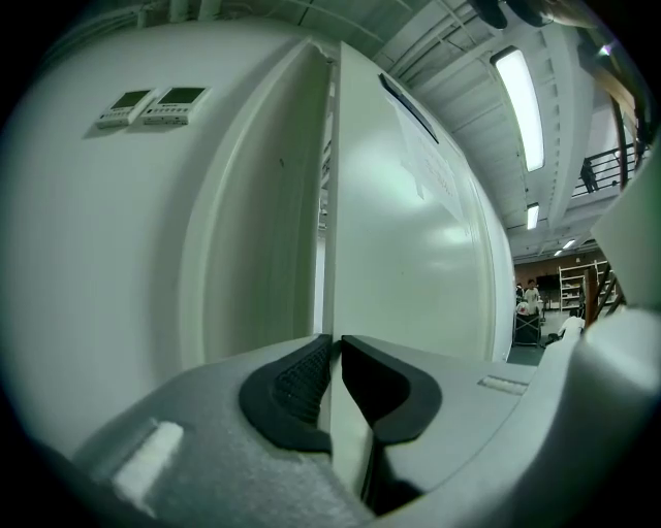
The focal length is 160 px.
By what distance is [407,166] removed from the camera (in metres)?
0.186

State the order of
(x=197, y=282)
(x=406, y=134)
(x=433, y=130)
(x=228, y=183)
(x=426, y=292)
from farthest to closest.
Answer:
(x=433, y=130)
(x=406, y=134)
(x=426, y=292)
(x=228, y=183)
(x=197, y=282)

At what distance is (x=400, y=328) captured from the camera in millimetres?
137

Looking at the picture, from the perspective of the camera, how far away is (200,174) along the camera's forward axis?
0.116 m

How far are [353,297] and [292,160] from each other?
170 millimetres

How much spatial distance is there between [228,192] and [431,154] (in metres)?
0.406

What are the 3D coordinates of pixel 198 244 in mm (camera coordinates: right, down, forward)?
(-116, -14, 112)

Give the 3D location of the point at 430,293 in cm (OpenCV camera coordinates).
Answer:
(11.5, 3.8, 16.2)

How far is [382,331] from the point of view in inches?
5.05

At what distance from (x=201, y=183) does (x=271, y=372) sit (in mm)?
171

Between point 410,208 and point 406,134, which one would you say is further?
point 406,134

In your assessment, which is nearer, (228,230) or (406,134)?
(228,230)

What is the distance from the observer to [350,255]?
0.406 feet

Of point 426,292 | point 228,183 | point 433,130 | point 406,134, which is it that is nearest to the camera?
point 228,183

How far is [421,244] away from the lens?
0.165 meters

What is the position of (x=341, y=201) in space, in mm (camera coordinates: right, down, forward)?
(8, -50, 126)

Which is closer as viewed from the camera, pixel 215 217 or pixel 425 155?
pixel 215 217

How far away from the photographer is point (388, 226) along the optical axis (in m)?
0.145

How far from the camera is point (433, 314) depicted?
0.162 meters

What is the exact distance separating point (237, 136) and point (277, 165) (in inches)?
2.44

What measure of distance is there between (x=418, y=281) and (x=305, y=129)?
0.814ft

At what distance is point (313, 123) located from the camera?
0.183 meters

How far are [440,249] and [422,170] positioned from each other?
139 mm
